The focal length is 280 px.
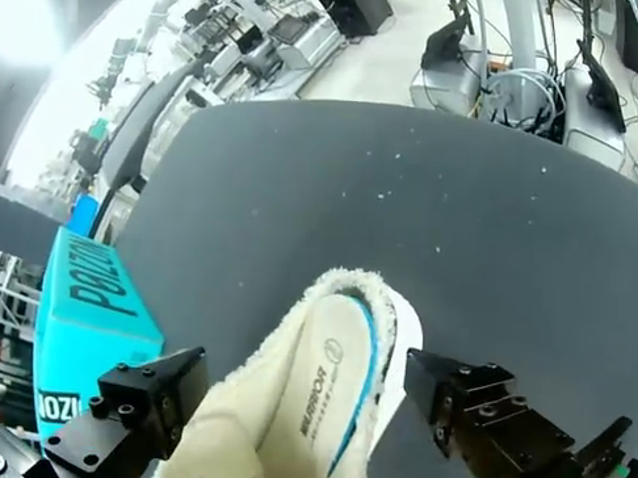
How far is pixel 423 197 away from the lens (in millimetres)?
201

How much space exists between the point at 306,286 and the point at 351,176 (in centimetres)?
10.4

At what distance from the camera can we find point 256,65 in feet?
5.985

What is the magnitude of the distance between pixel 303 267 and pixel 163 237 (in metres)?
0.286

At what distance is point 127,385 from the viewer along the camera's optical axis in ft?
0.182

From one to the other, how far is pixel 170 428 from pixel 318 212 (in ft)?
0.681

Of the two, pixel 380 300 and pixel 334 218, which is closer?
pixel 380 300

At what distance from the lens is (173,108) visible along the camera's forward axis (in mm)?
1009

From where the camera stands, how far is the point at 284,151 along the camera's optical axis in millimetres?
309

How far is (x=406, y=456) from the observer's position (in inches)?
5.20

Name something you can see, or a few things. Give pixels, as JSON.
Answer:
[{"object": "shoe", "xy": [297, 419]}]

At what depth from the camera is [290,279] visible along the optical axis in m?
0.234

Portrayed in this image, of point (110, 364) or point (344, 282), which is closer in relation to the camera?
point (344, 282)

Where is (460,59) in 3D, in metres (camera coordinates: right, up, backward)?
(0.511, 0.649, -0.749)

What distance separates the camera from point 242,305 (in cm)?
25.1

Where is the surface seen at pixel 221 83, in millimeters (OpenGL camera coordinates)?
(-1020, 1697, -2525)

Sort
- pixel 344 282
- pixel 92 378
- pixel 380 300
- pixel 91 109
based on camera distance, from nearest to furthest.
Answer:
pixel 380 300, pixel 344 282, pixel 92 378, pixel 91 109

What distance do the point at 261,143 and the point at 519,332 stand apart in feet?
1.115
